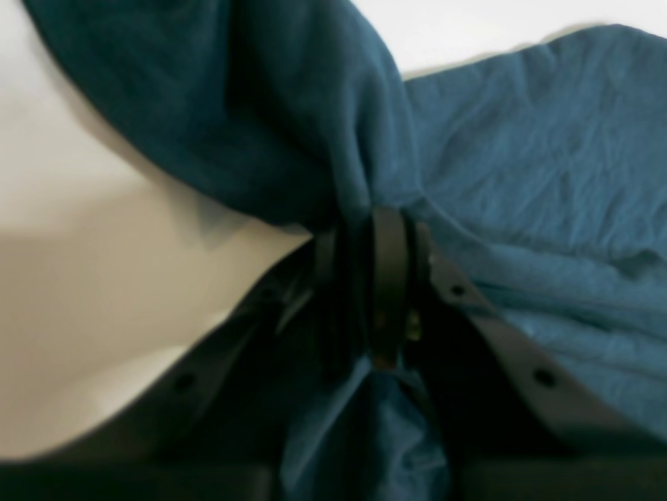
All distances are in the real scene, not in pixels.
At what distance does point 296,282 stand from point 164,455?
4.8cm

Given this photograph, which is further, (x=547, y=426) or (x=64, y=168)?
(x=64, y=168)

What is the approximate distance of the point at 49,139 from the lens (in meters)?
0.110

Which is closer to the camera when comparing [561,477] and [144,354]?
[561,477]

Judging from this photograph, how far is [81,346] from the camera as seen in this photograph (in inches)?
4.40

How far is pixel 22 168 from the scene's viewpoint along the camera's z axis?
108 millimetres

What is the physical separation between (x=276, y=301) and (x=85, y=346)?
0.211 feet

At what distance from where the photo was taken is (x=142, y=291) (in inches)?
4.58

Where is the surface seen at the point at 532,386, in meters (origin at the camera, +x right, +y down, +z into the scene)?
(0.032, 0.022, 0.058)

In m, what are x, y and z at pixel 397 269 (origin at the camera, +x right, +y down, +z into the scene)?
(0.016, 0.005, 0.094)

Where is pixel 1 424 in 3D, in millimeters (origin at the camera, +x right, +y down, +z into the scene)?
(-87, 46, 106)

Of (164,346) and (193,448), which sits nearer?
(193,448)

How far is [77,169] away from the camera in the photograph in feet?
0.368

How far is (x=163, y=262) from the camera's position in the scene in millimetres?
118

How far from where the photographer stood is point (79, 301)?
4.39 inches

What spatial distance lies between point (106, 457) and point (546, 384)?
6.7cm

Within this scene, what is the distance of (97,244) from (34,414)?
0.048 m

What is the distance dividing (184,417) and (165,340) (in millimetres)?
68

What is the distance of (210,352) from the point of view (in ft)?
0.237

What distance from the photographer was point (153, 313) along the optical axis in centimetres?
11.8

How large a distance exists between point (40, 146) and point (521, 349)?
5.11 inches
